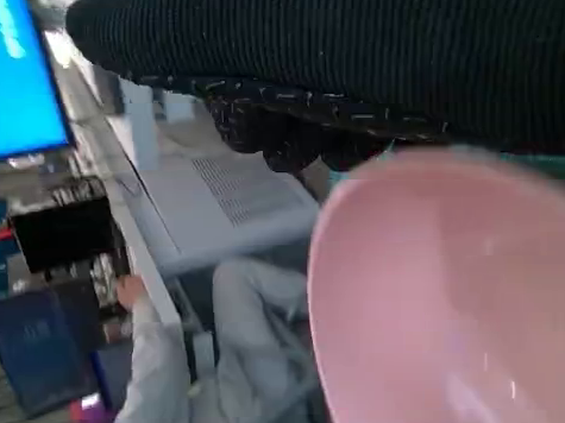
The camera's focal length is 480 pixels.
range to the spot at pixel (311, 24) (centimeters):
6
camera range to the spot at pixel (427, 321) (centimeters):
16
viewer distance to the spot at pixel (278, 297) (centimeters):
112
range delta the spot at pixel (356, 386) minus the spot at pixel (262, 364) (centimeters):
-90
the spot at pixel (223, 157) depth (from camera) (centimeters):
136
